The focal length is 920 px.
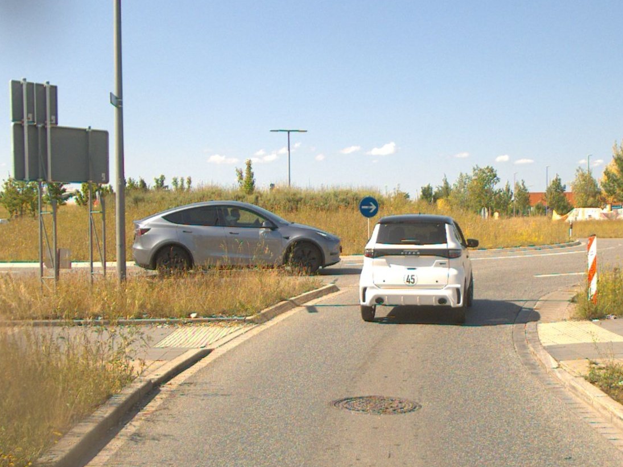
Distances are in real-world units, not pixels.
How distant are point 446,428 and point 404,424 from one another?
0.32 meters

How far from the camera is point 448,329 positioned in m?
12.4

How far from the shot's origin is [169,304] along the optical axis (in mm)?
13371

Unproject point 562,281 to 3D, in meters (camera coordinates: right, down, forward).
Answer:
(4.92, 0.90, 17.79)

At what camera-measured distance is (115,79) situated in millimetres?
14329

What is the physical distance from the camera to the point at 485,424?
22.4 ft

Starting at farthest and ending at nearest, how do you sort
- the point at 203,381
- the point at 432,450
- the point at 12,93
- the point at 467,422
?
1. the point at 12,93
2. the point at 203,381
3. the point at 467,422
4. the point at 432,450

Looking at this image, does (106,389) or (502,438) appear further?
(106,389)

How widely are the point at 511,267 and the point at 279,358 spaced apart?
12404 millimetres

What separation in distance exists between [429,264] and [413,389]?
15.4 feet

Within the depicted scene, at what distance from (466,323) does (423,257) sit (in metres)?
1.08

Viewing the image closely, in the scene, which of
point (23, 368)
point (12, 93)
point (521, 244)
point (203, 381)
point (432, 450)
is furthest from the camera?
point (521, 244)

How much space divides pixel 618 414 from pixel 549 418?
1.72 ft

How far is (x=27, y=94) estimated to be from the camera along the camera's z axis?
49.6 feet

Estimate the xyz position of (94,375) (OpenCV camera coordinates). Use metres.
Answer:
(-1.73, 1.08, 7.41)

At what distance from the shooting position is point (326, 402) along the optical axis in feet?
25.4

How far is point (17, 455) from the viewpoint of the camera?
5.25 metres

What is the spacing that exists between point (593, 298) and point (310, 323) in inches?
158

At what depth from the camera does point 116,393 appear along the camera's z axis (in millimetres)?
7504

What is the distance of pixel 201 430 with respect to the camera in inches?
266

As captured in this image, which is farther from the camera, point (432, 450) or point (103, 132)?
point (103, 132)

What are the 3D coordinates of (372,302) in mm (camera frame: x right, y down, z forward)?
(867, 933, 12923)

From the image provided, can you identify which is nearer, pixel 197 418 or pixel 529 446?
pixel 529 446
